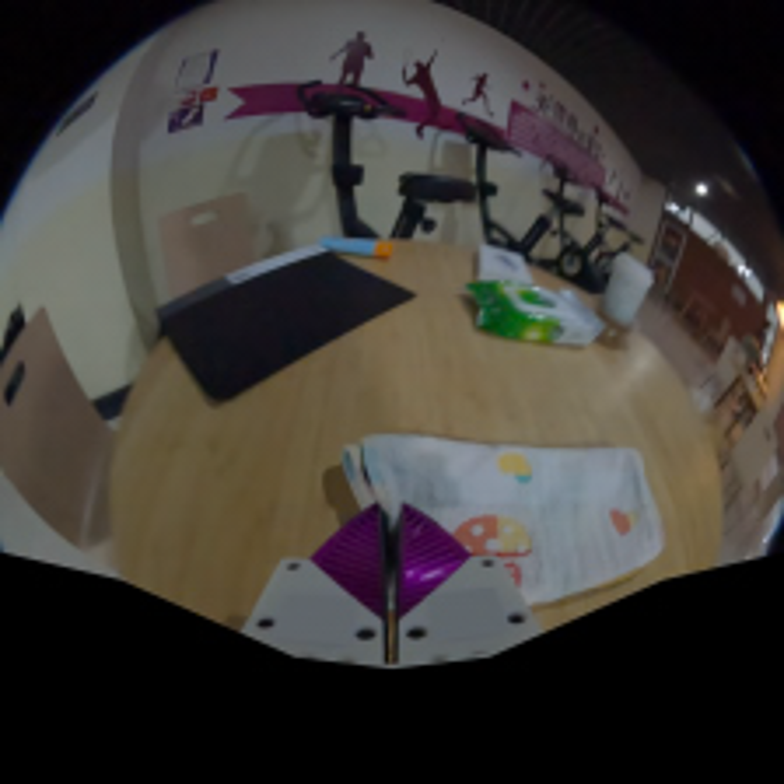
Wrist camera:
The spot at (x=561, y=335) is 2 centimetres above the tabletop.
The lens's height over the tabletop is 21 centimetres.
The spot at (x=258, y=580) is 0 centimetres above the tabletop.
